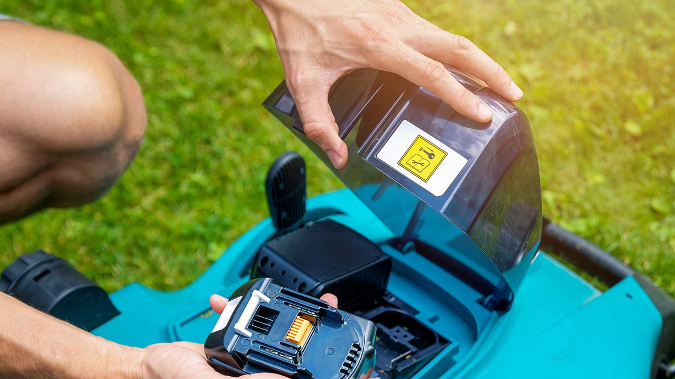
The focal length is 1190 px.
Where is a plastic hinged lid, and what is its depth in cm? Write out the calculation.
Pixel: (438, 175)
Edge pixels: (283, 83), (534, 252)
Apparent size = √((534 - 283)² + (252 - 83)²) = 303 px
Actual size ≈ 23.9 cm
Depth = focal length × actual size / apparent size = 1190 × 23.9 / 303 = 93.9 cm
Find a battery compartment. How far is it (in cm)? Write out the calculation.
Pixel: (354, 289)
Edge pixels: (287, 232), (429, 359)
Apparent size = √((429 - 287)² + (359 - 232)²) = 191 px
Actual size ≈ 16.3 cm
Depth = focal length × actual size / apparent size = 1190 × 16.3 / 191 = 101.6 cm
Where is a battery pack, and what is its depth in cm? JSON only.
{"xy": [296, 347], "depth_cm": 85.7}
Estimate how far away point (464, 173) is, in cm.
90.6
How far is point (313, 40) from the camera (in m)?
0.97
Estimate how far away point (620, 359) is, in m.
1.04
